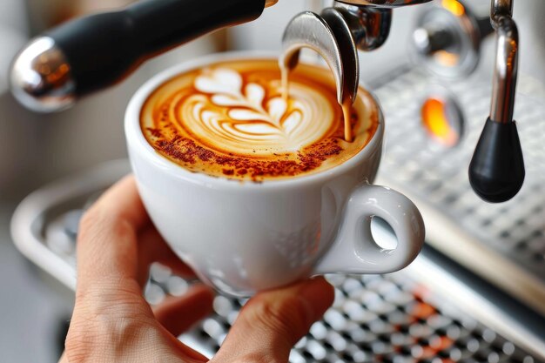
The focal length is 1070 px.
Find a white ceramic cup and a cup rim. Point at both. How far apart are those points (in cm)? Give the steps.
White ceramic cup: at (272, 212), depth ≈ 38.1 cm
Cup rim: at (224, 181), depth ≈ 37.8 cm
Difference in the image plane ≈ 2.0 cm
Depth difference = 38.1 - 37.8 = 0.3 cm
Distance = sqrt(difference in the image plane^2 + depth difference^2) = sqrt(2.0^2 + 0.3^2) = 2.0 cm
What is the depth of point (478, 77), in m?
0.457
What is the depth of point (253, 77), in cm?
45.2
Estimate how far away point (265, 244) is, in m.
0.393
